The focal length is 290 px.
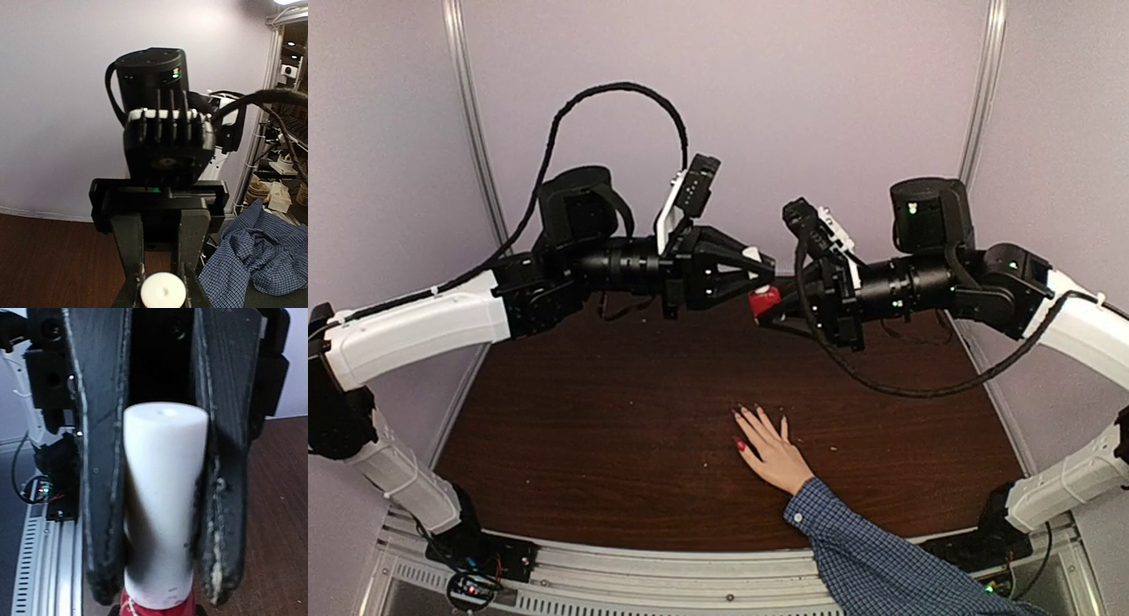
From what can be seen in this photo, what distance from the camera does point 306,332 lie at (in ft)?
2.191

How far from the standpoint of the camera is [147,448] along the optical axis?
4.7 centimetres

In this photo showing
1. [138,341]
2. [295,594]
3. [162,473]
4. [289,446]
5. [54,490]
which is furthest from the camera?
[289,446]

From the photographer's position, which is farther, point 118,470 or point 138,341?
point 138,341

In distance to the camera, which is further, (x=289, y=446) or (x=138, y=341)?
(x=289, y=446)

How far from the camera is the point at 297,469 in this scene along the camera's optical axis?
0.623 metres

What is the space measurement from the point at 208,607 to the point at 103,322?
449 millimetres

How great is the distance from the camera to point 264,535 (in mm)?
506

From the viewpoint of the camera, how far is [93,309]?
7.1 cm

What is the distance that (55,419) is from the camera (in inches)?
4.63

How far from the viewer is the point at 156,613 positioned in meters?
0.061

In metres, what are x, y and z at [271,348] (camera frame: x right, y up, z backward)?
(0.044, 0.043, -0.098)

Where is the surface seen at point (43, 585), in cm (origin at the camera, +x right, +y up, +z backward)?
(-19.4, -21.6, -45.5)

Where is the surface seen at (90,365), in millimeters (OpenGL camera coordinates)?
(-14, 21, -61)

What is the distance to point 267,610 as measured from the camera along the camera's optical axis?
0.399 metres

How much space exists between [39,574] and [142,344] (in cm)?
49.5

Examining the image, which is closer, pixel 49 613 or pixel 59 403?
pixel 59 403

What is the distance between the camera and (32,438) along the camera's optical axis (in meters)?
0.500

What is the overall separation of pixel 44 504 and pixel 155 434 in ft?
1.976

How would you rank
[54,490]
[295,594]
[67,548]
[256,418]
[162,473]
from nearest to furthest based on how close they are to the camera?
[162,473] < [256,418] < [295,594] < [67,548] < [54,490]

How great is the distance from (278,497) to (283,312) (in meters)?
0.538

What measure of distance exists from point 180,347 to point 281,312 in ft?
0.133
